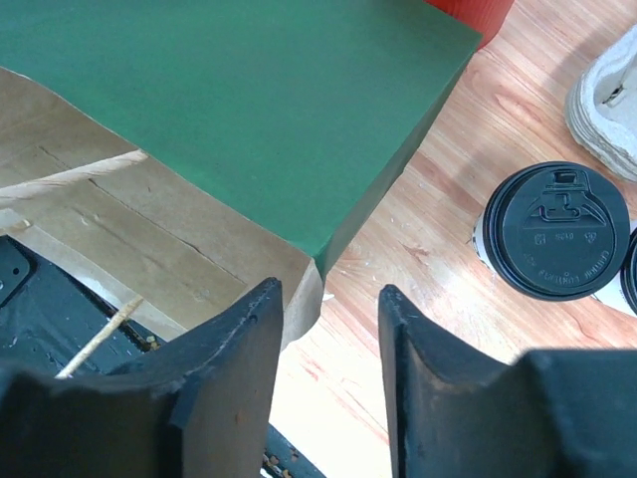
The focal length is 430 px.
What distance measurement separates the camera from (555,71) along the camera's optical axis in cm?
36.9

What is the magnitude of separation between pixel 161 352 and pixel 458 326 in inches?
12.93

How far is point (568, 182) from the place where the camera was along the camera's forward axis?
9.80 inches

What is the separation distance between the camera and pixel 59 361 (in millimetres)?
415

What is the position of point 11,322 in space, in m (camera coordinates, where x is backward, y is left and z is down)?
(-0.422, 0.290, 0.079)

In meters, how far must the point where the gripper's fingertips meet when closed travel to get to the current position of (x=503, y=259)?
0.158

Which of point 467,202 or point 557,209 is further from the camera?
point 467,202

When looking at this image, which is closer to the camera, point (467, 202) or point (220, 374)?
point (220, 374)

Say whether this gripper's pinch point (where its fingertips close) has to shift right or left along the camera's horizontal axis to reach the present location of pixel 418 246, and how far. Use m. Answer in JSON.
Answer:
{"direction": "right", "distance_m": 0.086}

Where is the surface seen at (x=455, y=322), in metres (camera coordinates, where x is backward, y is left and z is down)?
(-0.372, -0.122, 0.074)

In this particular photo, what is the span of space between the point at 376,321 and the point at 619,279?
191mm

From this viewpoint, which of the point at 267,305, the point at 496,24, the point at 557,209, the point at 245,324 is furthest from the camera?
the point at 496,24

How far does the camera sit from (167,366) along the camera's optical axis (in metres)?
0.075

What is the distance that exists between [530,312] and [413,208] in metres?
0.138

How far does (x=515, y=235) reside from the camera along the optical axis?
0.254 m

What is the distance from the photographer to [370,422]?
1.241 feet

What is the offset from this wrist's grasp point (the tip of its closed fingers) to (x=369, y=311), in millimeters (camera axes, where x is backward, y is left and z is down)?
(-233, -43, 48)

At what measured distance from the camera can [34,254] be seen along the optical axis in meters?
0.426

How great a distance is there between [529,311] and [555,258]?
0.130 m

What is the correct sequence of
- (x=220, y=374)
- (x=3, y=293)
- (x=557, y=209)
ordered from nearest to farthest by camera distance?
(x=220, y=374), (x=557, y=209), (x=3, y=293)

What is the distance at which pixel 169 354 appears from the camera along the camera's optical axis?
0.280ft

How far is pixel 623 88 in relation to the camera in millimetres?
329

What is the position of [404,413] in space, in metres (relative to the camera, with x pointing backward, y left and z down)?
(-0.083, -0.017, 0.034)

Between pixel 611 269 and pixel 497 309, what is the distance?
13.0 centimetres

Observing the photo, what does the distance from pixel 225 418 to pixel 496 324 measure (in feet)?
1.095

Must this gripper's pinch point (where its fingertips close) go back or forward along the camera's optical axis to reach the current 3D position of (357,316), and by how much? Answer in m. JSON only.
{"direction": "forward", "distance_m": 0.234}

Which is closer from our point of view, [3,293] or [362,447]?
[362,447]
